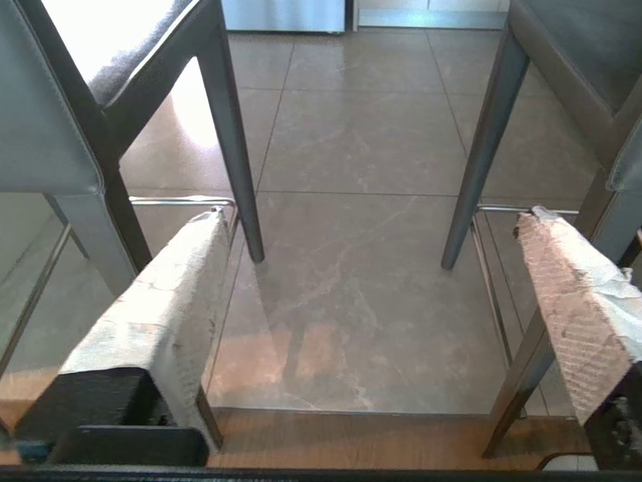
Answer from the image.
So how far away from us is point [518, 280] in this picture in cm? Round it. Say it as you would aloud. Ninety-two centimetres.
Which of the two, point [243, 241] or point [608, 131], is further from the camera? Point [243, 241].
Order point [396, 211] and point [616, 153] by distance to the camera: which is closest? Point [616, 153].
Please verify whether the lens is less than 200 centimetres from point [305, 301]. Yes.
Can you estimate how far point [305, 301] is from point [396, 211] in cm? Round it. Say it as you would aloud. Thirty-five centimetres.
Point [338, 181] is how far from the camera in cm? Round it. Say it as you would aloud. One hundred eighteen centimetres.
